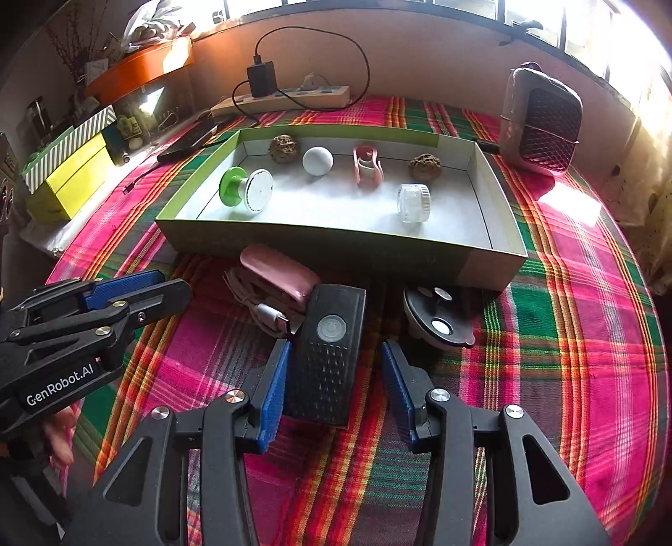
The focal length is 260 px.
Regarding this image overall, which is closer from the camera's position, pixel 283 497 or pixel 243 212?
pixel 283 497

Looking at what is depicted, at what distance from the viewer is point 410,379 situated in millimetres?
86

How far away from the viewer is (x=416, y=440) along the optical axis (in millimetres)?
63

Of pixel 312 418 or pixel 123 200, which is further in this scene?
pixel 123 200

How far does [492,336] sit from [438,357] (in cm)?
3.6

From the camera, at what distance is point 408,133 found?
205mm

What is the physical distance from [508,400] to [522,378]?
17 mm

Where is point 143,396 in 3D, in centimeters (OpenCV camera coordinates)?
(-11.5, 6.9, 11.3)

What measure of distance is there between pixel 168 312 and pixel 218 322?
0.106 ft

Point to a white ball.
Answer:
[317,161]

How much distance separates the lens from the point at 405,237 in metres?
0.12

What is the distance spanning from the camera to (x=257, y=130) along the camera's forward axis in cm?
22.6

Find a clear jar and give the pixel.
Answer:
[414, 203]

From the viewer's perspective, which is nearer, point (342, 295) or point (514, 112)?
point (342, 295)

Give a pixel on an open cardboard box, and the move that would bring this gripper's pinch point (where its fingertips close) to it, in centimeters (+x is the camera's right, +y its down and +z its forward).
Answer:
(336, 248), offset (0.0, -5.5, 1.0)

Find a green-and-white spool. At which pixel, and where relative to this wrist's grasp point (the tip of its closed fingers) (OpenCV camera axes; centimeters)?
[246, 191], offset (-6.3, -10.0, 3.9)

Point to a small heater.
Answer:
(542,119)

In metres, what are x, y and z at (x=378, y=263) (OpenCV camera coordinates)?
(0.025, -0.010, 0.144)

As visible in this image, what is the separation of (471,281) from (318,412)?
0.11 metres

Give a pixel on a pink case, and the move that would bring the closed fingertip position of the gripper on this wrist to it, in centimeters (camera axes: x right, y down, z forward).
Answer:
(276, 271), offset (-3.1, -4.2, 0.2)

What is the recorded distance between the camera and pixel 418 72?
35.2 cm

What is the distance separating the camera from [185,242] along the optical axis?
163 millimetres

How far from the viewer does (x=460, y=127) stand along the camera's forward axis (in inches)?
12.21
